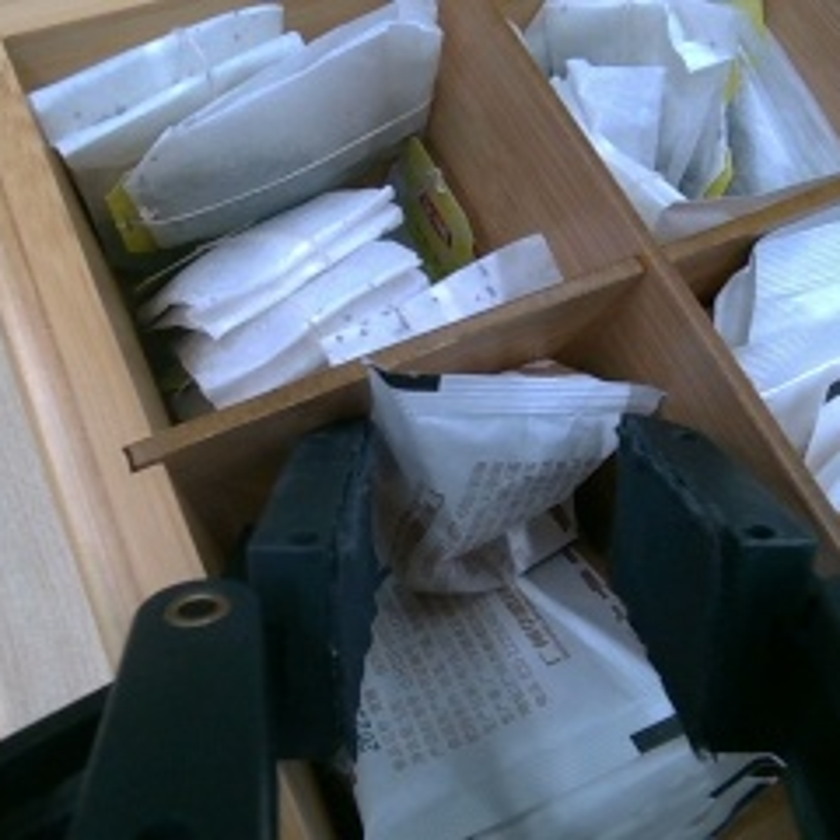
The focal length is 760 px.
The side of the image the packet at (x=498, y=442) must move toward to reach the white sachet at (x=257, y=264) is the left.
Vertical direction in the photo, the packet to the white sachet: up.
